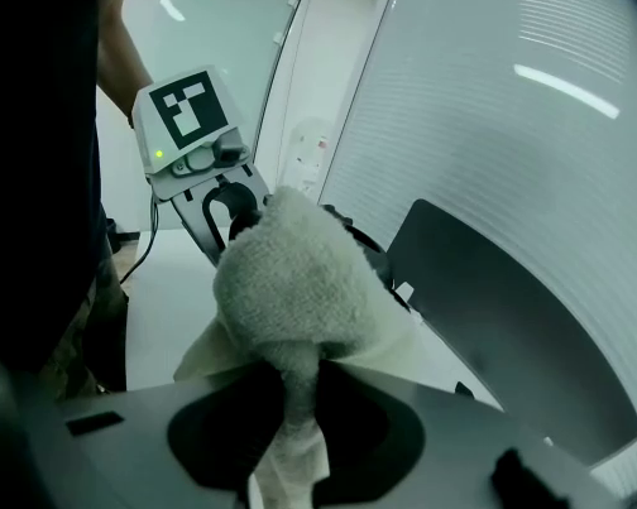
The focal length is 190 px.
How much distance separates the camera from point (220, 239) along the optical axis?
18.1 cm

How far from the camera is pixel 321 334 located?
0.081 metres

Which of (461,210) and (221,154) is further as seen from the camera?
(461,210)

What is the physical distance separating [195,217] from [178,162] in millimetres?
54

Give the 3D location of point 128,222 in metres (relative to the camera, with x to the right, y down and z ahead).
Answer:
(-1.598, -0.304, 1.165)

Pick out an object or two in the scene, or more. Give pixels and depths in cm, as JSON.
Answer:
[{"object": "cloth", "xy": [290, 281], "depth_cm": 7.9}]

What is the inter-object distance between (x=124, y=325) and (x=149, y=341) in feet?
0.217

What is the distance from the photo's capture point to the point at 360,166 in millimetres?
618

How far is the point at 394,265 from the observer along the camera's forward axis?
509 mm

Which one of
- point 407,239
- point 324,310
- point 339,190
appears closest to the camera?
point 324,310

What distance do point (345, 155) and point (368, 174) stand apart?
0.450 ft

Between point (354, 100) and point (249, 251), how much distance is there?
0.789m

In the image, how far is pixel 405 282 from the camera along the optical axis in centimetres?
48.9

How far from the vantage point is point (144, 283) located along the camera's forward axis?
26.9 cm

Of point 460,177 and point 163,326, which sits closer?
point 163,326

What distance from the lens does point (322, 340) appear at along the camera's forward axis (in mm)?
83

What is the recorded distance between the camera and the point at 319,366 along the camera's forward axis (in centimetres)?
8.7

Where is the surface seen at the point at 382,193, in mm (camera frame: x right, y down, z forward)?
(196, -186, 566)
